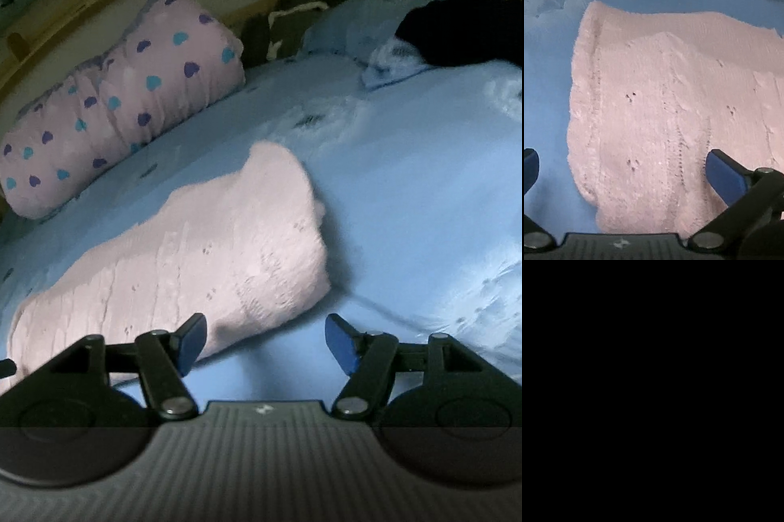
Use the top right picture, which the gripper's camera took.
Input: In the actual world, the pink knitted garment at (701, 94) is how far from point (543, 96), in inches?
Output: 4.8 in
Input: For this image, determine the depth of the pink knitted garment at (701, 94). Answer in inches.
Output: The camera is 8.0 in from the pink knitted garment at (701, 94).
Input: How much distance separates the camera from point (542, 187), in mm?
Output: It's about 180 mm away.
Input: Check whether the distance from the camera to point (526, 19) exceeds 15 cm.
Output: Yes.
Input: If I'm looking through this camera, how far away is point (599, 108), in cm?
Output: Looks like 18.7 cm.
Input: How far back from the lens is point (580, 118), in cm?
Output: It's about 18.2 cm away.
